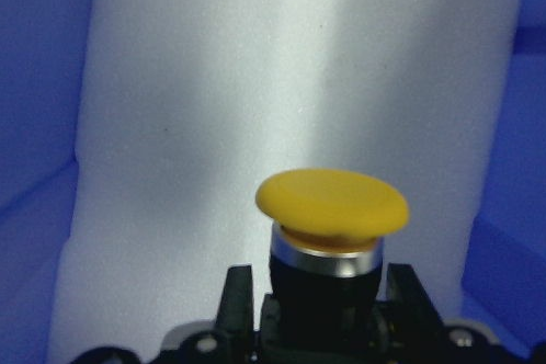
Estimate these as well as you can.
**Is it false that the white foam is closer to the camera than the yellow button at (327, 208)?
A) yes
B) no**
A

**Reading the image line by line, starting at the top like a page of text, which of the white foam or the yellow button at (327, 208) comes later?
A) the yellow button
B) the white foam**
A

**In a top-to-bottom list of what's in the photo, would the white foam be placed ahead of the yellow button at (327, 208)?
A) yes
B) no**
A

